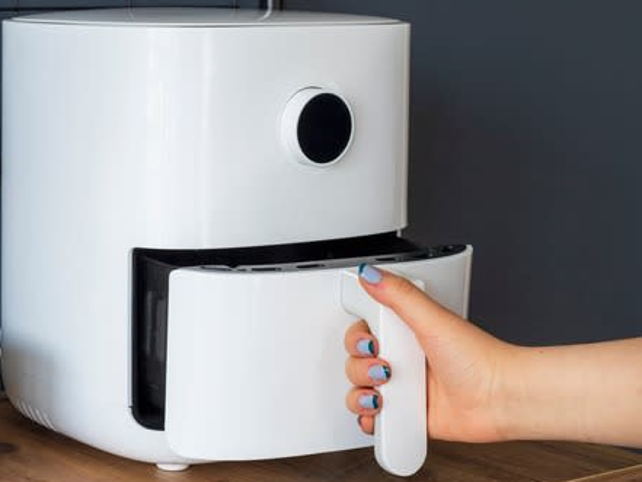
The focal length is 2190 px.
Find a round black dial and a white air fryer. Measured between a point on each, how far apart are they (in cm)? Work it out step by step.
Round black dial: pixel (325, 128), depth ≈ 152.3 cm
White air fryer: pixel (211, 232), depth ≈ 151.8 cm
Difference across the image ≈ 10.7 cm
Depth difference = 152.3 − 151.8 = 0.5 cm
Distance = √(difference across the image² + depth difference²) = √(10.7² + 0.5²) = 10.7 cm
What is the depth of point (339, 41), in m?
1.53
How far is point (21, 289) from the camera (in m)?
1.65
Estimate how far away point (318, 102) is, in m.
1.51
